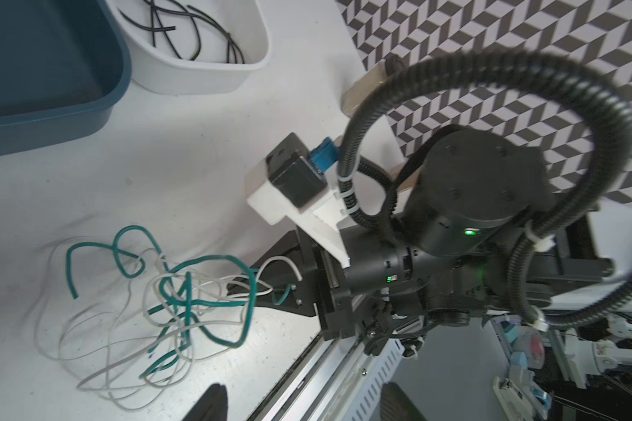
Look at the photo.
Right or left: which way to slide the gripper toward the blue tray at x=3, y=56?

Left.

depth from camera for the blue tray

22.3 centimeters.

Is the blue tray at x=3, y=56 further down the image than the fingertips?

No.

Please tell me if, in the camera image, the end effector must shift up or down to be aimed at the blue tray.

Up.

